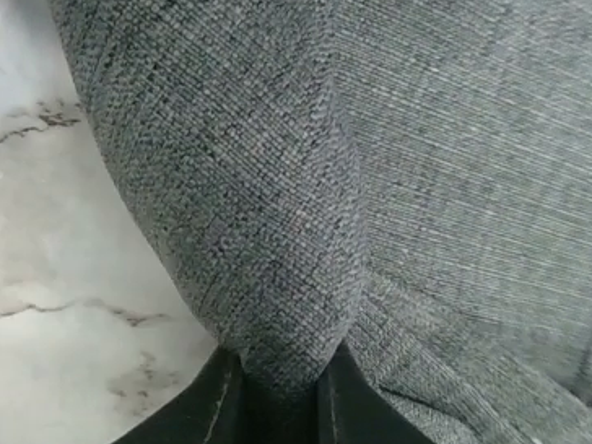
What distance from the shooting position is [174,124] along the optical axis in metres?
0.112

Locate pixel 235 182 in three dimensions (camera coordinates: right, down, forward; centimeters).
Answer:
(-1.1, -0.7, 11.3)

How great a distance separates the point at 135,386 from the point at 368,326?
57 millimetres

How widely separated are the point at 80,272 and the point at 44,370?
0.024 metres

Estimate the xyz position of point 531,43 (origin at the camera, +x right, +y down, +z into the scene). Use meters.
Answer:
(0.055, -0.042, 0.151)

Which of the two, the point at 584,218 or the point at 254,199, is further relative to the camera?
the point at 584,218

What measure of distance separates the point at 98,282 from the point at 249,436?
51 millimetres

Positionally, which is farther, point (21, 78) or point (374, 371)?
point (374, 371)

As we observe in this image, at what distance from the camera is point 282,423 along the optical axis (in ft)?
0.384

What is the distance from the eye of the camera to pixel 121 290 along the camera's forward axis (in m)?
0.141

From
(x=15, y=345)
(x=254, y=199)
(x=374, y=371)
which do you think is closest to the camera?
(x=254, y=199)

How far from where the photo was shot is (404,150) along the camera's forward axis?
0.149 meters

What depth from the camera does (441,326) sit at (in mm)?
163

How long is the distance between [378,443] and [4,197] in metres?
0.090

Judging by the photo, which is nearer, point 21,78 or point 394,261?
point 21,78

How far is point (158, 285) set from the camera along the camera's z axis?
0.468ft

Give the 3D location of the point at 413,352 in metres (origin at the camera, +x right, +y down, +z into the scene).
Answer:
(0.030, 0.033, 0.160)

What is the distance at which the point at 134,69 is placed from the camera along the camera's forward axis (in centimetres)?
11.1

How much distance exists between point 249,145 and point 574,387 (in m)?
0.129

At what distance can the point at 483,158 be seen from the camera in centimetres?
15.5

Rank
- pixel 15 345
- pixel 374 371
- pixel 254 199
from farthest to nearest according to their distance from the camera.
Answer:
pixel 374 371, pixel 15 345, pixel 254 199

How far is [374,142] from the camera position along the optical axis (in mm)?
146
